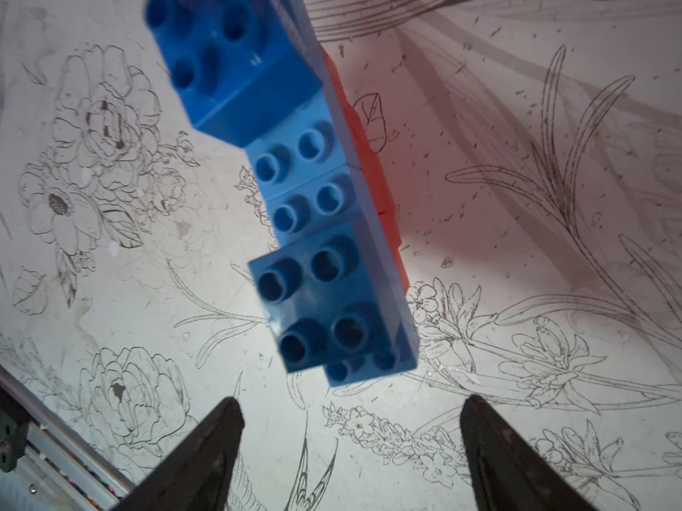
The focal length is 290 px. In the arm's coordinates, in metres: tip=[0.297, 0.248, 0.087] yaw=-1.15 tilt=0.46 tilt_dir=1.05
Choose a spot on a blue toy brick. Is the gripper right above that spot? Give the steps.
Blue toy brick: pixel (299, 150)
Spot straight below the gripper: (389, 328)
Gap right in the picture ~ -0.015 m
Gap up in the picture ~ 0.078 m
Picture right, in the arm's axes = (cos(yaw), sin(yaw)) = (cos(-1.15), sin(-1.15)) = (0.408, -0.913)
Picture up, in the arm's axes = (-sin(yaw), cos(yaw)) = (0.913, 0.408)
Move = gap right * picture right + gap up * picture up = -0.015 * (0.408, -0.913) + 0.078 * (0.913, 0.408) = (0.065, 0.046) m
Target = tip + move = (0.297, 0.248) + (0.065, 0.046) = (0.362, 0.294) m
Length of the move = sqrt(0.065**2 + 0.046**2) = 0.080 m
Lined up (within 0.02 m)? 0.080 >= 0.02, so no
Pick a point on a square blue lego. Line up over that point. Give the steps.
Square blue lego: pixel (242, 77)
Spot straight below the gripper: (389, 328)
Gap right in the picture ~ -0.020 m
Gap up in the picture ~ 0.090 m
Picture right, in the arm's axes = (cos(yaw), sin(yaw)) = (cos(-1.15), sin(-1.15)) = (0.408, -0.913)
Picture up, in the arm's axes = (-sin(yaw), cos(yaw)) = (0.913, 0.408)
Move = gap right * picture right + gap up * picture up = -0.020 * (0.408, -0.913) + 0.090 * (0.913, 0.408) = (0.074, 0.055) m
Target = tip + move = (0.297, 0.248) + (0.074, 0.055) = (0.371, 0.303) m
Length of the move = sqrt(0.074**2 + 0.055**2) = 0.092 m
Lined up before the move (within 0.02 m)? 0.092 >= 0.02, so no
